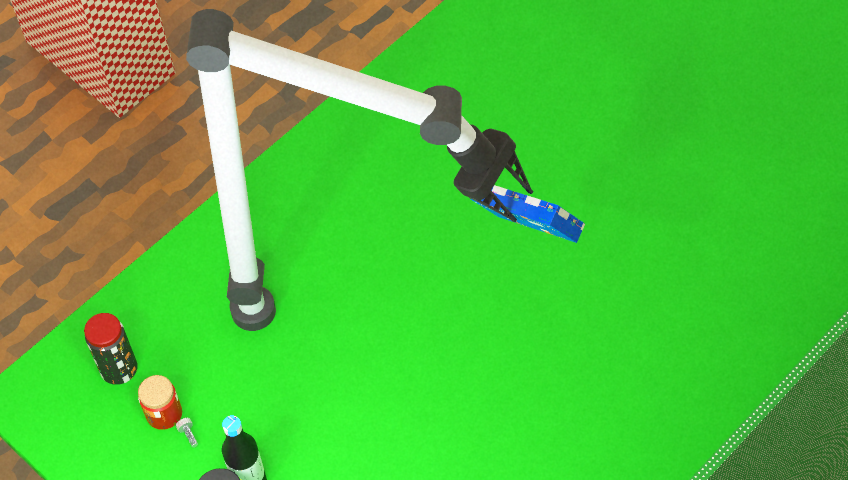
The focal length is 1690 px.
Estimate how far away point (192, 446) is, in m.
2.989
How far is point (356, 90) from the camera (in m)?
2.538
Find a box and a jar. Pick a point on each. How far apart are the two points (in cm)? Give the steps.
Box: at (537, 214), depth ≈ 275.8 cm
Jar: at (159, 402), depth ≈ 294.9 cm
Difference across the image ≈ 72.5 cm
Depth difference = 294.9 - 275.8 = 19.1 cm
Total distance = √(difference across the image² + depth difference²) = √(72.5² + 19.1²) = 75.0 cm
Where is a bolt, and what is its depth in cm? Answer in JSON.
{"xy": [185, 428], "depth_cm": 300.4}
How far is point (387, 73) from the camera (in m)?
3.440
